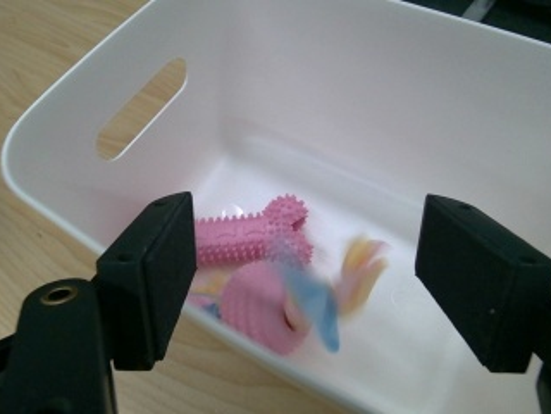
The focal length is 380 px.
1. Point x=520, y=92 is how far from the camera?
19.4 centimetres.
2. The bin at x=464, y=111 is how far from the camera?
21.9 centimetres.
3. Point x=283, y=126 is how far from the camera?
31.3 centimetres.
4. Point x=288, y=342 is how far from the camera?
22.9 centimetres.
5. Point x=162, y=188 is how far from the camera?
26.8 centimetres.
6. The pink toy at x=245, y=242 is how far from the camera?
25.4 centimetres.
